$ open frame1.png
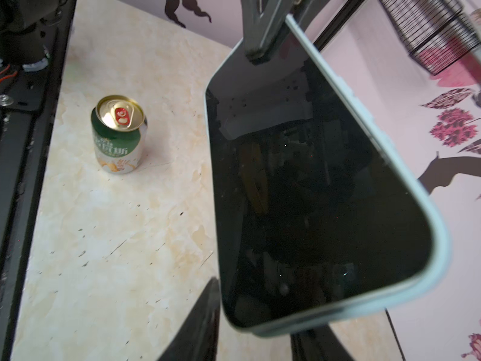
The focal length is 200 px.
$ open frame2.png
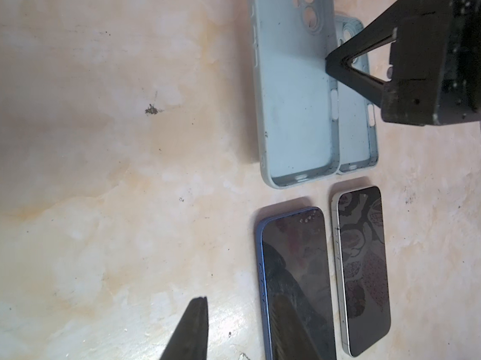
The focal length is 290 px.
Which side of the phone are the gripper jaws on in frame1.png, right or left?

left

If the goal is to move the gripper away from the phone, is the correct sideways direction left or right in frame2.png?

left

